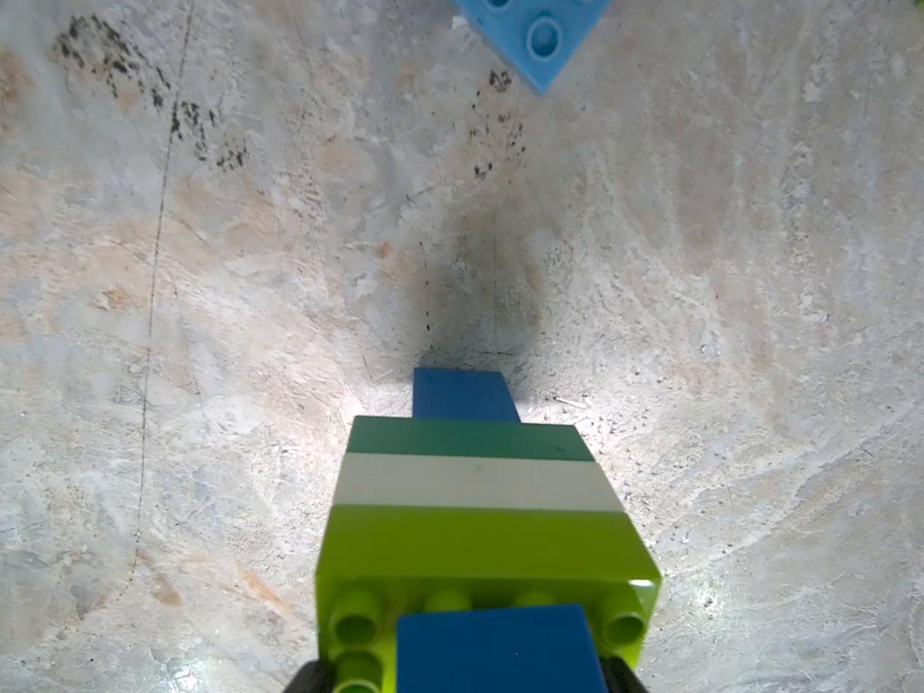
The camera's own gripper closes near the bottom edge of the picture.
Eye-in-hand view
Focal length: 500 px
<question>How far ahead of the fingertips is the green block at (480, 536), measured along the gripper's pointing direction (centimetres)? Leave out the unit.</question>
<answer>1.3</answer>
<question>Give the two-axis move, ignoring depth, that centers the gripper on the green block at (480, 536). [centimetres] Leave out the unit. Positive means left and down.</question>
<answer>-0.4, -2.3</answer>
